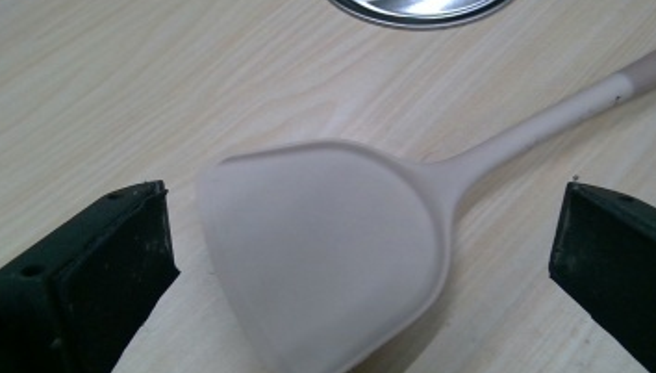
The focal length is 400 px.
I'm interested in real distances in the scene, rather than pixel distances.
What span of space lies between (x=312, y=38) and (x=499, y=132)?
0.123 meters

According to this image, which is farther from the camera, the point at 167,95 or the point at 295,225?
the point at 167,95

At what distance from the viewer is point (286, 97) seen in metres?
0.228

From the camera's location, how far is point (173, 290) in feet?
0.601

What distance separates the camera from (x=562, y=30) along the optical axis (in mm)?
229

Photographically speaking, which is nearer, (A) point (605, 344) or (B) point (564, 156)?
(A) point (605, 344)

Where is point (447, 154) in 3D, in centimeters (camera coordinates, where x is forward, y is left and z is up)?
(20.2, -6.0, 1.6)

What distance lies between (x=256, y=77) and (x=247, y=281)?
120mm

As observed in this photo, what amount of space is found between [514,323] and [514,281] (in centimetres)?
1.8

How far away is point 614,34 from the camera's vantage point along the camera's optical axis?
0.732 ft

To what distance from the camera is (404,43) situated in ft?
0.778

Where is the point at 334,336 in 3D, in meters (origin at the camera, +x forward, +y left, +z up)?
(0.168, -0.003, -0.064)

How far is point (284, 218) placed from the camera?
192 mm

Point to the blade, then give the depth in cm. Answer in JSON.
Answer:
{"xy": [330, 262], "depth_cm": 18.2}

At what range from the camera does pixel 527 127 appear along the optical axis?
0.646ft

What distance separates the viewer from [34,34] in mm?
268

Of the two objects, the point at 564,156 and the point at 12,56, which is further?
the point at 12,56

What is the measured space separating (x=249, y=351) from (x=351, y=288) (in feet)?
0.167
